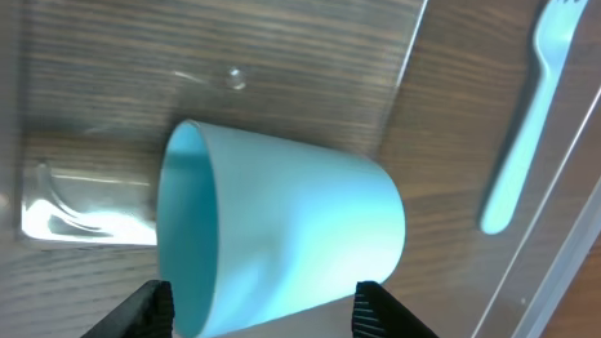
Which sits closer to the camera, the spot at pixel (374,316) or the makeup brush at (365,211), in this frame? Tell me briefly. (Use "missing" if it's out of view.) missing
how far the spot at pixel (521,161) from the spot at pixel (562,296)
Report lengths in centimeters. Use a full sentence. A straight line from the spot at pixel (521,161) to the spot at pixel (562,296) would be 15.8 centimeters long.
What's the z-distance of the light-blue cup at (284,231) from the camera in centimeters? Use a full sentence. (Use "missing" if it's out of view.) The distance from the camera to the light-blue cup at (284,231) is 13.4 centimeters.
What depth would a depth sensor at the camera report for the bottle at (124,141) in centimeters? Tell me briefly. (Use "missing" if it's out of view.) missing
